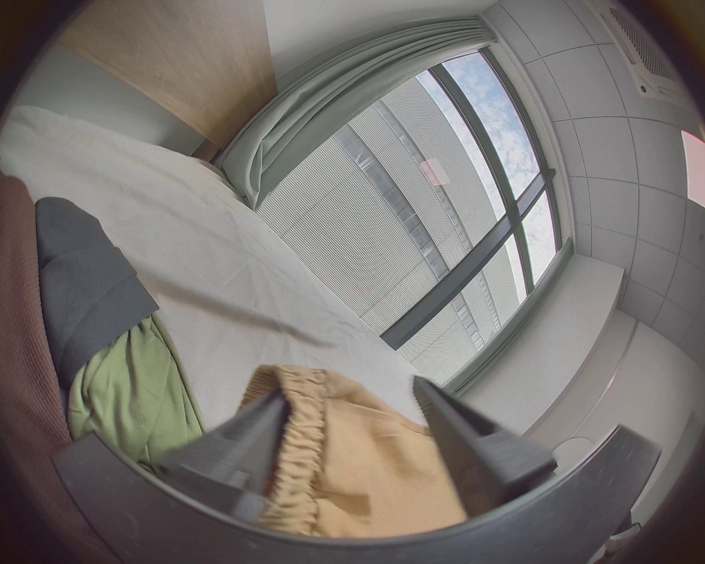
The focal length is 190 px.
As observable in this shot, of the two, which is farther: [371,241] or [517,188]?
[517,188]

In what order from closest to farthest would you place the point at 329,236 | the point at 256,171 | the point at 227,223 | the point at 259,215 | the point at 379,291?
the point at 227,223, the point at 256,171, the point at 259,215, the point at 329,236, the point at 379,291

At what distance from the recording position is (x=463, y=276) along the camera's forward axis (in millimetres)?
1344

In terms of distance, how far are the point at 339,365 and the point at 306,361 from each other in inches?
4.98

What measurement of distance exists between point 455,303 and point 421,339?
400 mm

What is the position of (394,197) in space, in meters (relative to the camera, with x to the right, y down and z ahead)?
(0.256, -0.516, 1.080)

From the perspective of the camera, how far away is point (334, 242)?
1071 mm

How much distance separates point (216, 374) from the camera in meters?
0.158

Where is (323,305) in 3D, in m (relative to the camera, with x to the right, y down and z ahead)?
(-0.104, 0.085, 0.694)

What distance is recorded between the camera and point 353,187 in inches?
38.97

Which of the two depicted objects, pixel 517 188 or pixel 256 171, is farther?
pixel 517 188

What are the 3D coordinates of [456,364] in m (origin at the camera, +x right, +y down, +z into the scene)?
(1.061, 0.828, 1.698)

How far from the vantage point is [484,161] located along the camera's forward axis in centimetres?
118.0

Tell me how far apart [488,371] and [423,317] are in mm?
1113

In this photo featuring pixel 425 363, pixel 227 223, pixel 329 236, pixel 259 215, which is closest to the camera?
pixel 227 223

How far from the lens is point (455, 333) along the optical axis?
1.535 metres

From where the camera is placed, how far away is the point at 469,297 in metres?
1.446

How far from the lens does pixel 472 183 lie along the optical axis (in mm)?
1212

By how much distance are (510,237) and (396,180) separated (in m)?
1.258

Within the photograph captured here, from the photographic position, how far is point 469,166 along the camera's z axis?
1.156 meters

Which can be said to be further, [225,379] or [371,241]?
[371,241]

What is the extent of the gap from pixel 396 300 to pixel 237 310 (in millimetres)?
1210

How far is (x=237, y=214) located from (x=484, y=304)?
194.8 cm
